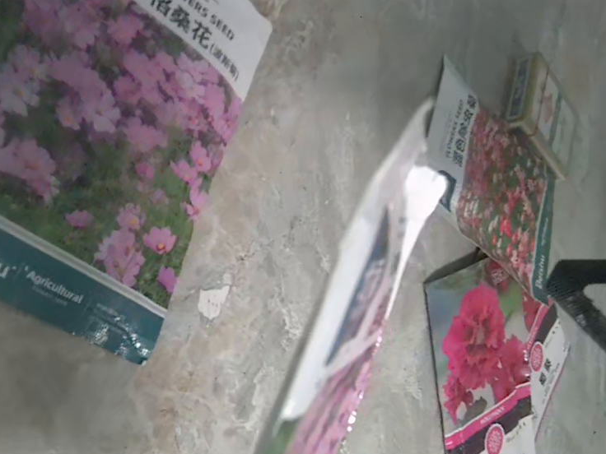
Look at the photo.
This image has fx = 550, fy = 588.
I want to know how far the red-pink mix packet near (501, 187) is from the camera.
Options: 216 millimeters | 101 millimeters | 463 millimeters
463 millimeters
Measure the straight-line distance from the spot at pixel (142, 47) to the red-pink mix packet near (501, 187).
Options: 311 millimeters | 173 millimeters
311 millimeters
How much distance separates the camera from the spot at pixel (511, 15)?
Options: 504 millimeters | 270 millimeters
504 millimeters
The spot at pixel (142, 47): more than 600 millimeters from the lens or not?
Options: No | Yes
No
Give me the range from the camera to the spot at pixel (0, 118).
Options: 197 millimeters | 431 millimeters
197 millimeters
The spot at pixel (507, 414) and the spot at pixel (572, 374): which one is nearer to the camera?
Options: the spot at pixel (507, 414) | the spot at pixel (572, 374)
the spot at pixel (507, 414)
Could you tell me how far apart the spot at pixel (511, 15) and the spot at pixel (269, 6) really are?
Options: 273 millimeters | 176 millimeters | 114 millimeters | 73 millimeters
273 millimeters
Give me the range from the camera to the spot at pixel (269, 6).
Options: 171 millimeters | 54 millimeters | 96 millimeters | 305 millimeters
305 millimeters
